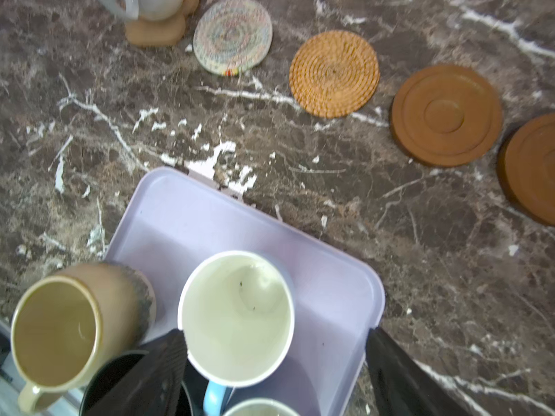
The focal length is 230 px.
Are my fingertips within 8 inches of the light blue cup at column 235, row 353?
Yep

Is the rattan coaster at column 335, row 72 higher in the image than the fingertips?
Yep

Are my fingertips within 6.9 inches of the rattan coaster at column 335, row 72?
Nope

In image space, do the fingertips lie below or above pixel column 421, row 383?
Above

